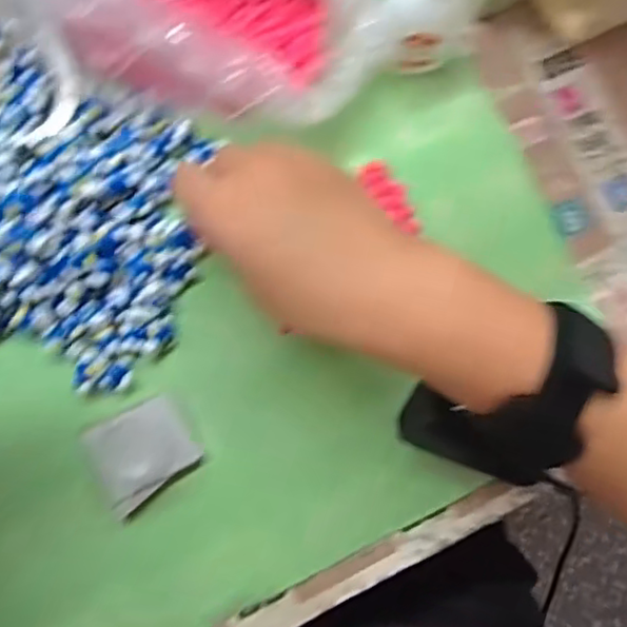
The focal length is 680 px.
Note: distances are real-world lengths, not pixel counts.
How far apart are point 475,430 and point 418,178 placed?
0.155m

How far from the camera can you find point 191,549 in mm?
352

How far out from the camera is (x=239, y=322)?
364 mm

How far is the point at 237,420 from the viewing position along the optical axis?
36.4 centimetres

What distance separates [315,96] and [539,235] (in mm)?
148

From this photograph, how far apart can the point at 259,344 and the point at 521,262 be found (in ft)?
0.503

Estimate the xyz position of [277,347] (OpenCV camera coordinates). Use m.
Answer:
(-0.019, 0.018, 0.366)

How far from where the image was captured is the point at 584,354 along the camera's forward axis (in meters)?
0.261

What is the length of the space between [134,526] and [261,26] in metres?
0.270

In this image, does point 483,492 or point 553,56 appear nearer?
point 483,492

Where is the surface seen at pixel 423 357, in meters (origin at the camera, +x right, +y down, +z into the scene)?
(0.045, 0.018, 0.276)

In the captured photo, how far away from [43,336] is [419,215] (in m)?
0.212

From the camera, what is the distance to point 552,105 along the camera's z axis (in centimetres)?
39.9

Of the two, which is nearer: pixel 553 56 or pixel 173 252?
pixel 173 252

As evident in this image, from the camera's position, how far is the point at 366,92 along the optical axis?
0.384m

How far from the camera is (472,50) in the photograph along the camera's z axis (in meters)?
0.395

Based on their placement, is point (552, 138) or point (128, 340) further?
point (552, 138)

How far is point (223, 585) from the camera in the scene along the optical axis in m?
0.350

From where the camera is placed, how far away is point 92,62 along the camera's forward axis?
0.353 m

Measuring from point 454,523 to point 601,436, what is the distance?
0.121 meters

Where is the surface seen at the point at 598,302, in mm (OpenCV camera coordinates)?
(161, -6, 384)
